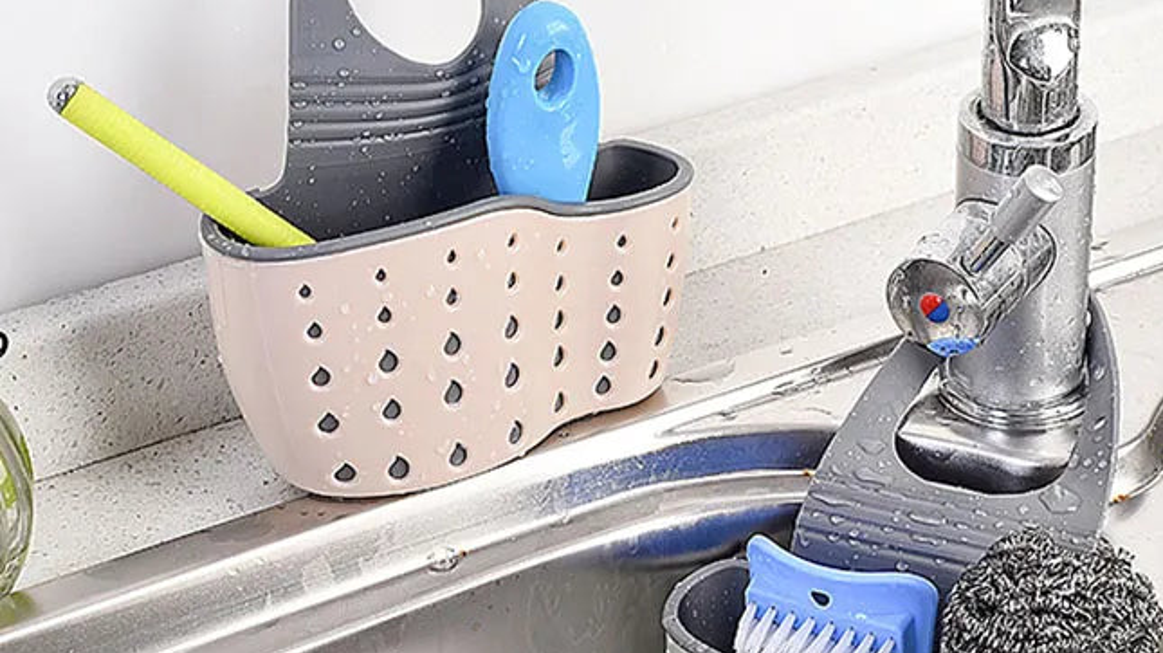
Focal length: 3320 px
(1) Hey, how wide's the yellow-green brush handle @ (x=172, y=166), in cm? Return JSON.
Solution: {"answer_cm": 1.1}
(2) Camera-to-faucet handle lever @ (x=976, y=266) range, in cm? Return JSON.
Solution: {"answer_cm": 95.7}
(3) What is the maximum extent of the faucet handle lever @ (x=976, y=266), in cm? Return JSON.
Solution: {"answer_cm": 6.3}
